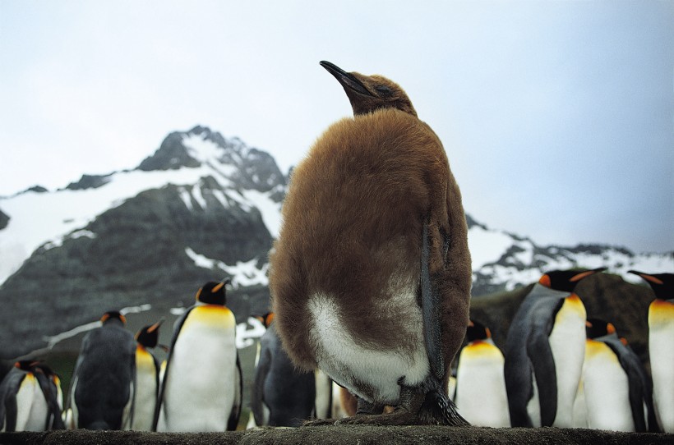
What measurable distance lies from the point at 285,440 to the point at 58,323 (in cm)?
1521

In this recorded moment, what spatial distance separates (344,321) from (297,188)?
0.35 meters

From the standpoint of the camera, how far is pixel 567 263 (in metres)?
11.2

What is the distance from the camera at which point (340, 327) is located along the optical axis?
121 cm

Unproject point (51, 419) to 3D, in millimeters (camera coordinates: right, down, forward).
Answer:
(-2735, 1885, 5059)

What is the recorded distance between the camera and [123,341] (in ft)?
12.8

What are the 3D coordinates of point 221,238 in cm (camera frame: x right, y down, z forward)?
(-373, 52, 1706)

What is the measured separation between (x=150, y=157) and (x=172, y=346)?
17.5 metres

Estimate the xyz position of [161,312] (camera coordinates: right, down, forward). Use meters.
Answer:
(-4.97, 2.55, 14.95)

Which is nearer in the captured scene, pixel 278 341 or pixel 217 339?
pixel 217 339

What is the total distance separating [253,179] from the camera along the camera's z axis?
19.1m

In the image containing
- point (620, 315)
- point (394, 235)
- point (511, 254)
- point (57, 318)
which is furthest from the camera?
point (57, 318)

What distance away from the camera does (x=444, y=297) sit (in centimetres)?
123

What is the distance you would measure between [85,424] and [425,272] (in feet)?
11.3

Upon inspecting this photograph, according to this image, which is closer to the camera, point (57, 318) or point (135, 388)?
point (135, 388)

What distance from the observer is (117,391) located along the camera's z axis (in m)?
3.70

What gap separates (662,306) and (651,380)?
2.81 ft

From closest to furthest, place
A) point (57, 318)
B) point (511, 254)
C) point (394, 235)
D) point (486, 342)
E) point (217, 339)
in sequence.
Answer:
point (394, 235)
point (217, 339)
point (486, 342)
point (511, 254)
point (57, 318)

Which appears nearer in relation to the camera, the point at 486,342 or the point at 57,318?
the point at 486,342

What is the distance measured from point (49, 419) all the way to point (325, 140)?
506 cm

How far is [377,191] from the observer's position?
120 centimetres

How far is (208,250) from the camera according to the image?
16.9 meters

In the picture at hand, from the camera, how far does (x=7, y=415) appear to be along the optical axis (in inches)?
189
